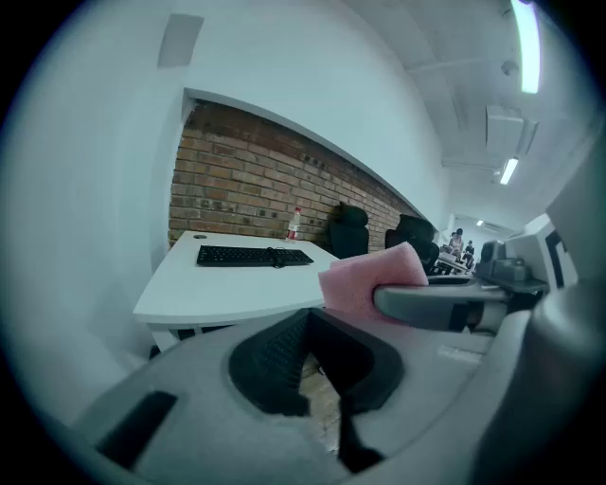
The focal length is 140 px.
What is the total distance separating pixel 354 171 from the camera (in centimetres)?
112.2

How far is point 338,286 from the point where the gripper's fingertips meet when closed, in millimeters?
37

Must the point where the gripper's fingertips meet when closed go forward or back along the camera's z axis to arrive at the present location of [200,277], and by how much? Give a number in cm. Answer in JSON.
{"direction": "forward", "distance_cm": 22.8}

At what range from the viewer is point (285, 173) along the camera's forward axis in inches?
32.80

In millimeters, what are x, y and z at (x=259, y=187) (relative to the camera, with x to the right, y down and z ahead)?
(-272, -308, 779)

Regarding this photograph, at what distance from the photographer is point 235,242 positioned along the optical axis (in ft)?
2.159

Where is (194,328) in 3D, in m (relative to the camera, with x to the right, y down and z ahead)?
(-0.225, 0.177, 0.216)

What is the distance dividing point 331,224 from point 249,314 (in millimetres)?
801

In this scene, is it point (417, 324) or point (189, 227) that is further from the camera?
point (189, 227)

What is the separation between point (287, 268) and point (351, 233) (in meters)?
0.714

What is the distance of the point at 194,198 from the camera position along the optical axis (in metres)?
0.612

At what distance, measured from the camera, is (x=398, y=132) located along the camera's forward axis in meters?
1.079

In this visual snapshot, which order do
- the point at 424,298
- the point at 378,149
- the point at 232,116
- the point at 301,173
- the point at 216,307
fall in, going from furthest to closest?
1. the point at 378,149
2. the point at 301,173
3. the point at 232,116
4. the point at 216,307
5. the point at 424,298

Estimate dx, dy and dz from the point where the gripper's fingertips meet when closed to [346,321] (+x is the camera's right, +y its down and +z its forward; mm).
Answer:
(17, -2, -28)

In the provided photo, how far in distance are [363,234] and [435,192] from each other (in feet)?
7.768

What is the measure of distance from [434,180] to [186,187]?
3.325m

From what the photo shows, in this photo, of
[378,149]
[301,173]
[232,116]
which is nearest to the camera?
[232,116]

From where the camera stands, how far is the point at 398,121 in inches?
40.85

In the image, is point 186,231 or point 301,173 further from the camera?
point 301,173

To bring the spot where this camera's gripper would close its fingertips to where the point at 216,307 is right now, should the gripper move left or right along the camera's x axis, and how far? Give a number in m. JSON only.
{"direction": "left", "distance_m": 0.204}

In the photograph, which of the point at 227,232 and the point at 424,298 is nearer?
the point at 424,298

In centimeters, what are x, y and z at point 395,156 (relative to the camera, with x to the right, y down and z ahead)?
(86.3, -81.6, 115.0)

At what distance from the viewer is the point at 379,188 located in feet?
4.492

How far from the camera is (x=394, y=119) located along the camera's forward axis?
1004 millimetres

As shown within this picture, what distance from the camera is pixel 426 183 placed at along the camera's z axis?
1755mm

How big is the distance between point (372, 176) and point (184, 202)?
1.461 m

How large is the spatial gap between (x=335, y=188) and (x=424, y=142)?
71.07 inches
